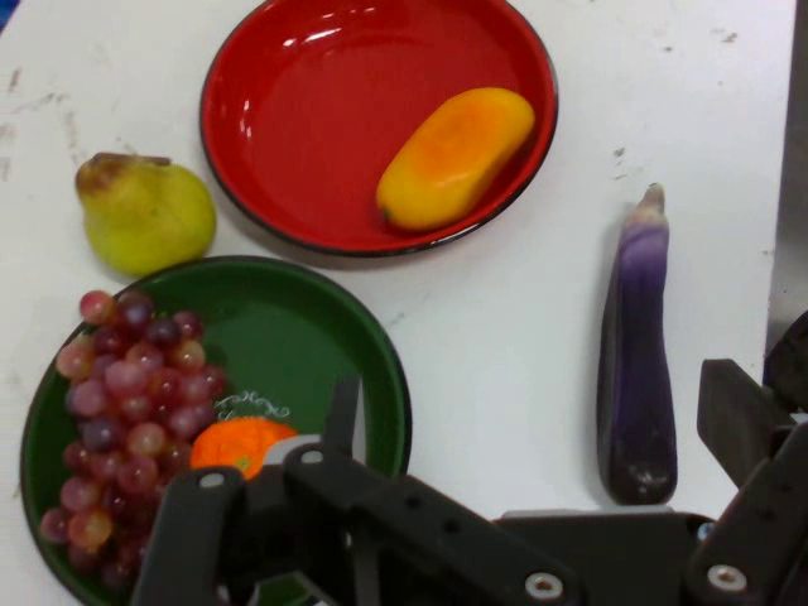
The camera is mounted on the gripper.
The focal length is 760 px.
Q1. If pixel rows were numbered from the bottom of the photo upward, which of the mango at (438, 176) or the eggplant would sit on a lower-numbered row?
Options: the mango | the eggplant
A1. the eggplant

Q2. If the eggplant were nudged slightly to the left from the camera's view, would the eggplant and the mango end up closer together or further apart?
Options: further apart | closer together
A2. closer together

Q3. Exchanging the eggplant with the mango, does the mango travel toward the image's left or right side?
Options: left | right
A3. right

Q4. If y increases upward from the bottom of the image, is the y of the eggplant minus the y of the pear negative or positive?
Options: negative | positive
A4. negative

